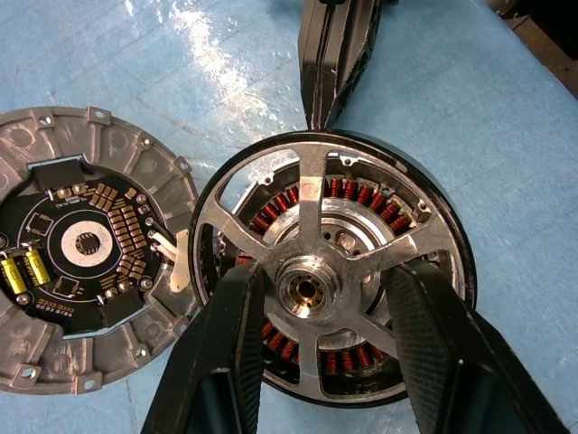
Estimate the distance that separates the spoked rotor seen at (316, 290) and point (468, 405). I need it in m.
0.046m

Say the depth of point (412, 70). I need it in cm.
17.8cm

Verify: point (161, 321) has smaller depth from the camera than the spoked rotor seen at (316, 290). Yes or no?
no

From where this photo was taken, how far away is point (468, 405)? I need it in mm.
65mm

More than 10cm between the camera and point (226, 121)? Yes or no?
yes

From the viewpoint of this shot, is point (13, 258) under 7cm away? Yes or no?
no

